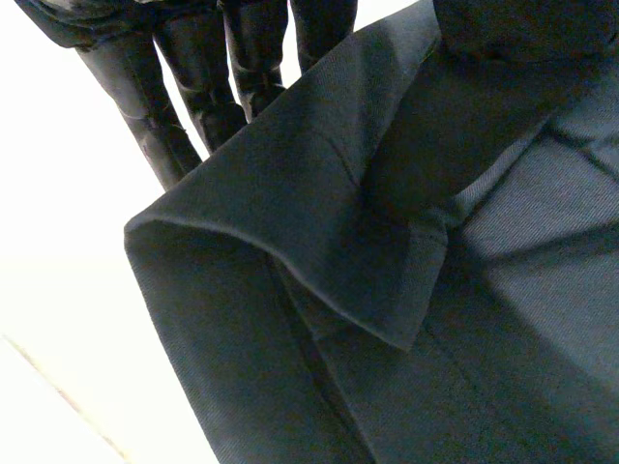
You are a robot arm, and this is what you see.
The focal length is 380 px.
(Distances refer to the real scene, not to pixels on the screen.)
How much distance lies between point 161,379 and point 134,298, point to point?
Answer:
15.8 centimetres
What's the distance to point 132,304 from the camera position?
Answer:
64.7 centimetres
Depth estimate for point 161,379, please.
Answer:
67.8 centimetres
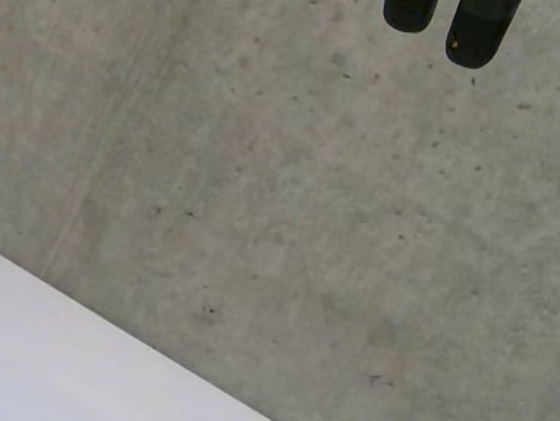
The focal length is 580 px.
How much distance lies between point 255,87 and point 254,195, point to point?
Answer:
12.4 centimetres
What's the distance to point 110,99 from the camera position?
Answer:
67.5 centimetres
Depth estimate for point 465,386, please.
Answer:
66.3 centimetres
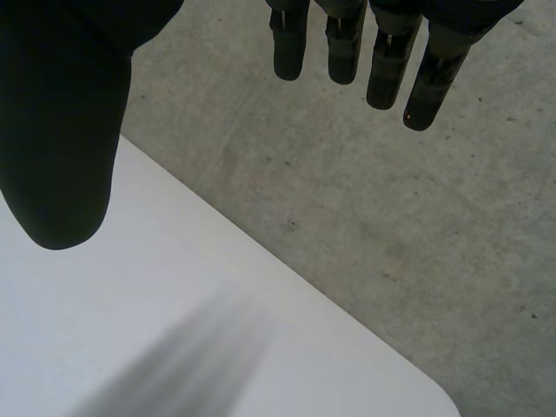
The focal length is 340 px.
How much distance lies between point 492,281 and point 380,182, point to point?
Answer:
26.0 centimetres
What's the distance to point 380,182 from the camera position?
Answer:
62.4 centimetres
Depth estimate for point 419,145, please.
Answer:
59.6 centimetres
